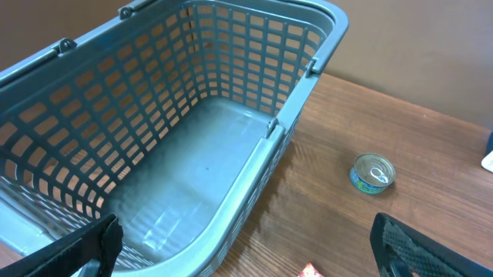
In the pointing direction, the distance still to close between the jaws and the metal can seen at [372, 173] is 0.324 meters.
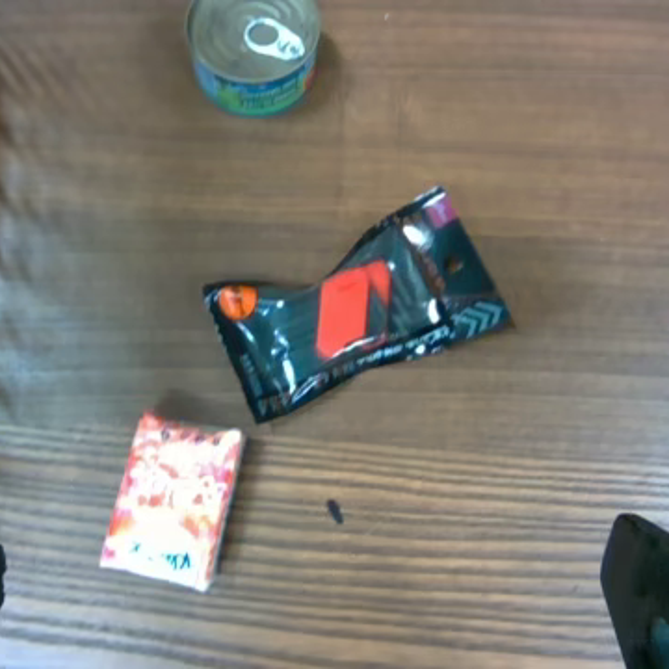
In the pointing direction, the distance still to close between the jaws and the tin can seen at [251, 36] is 0.303 meters.
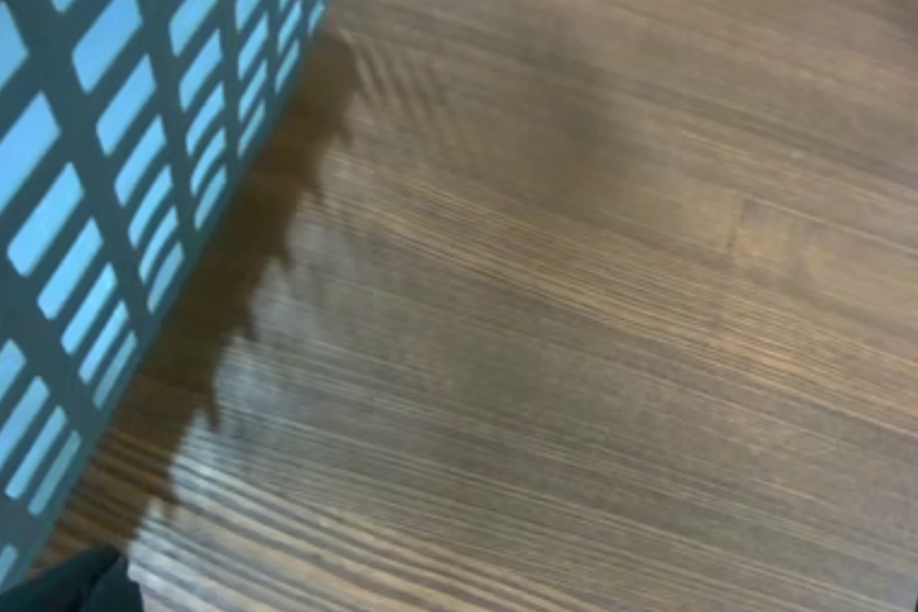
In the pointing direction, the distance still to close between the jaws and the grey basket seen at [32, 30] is 0.080 meters.
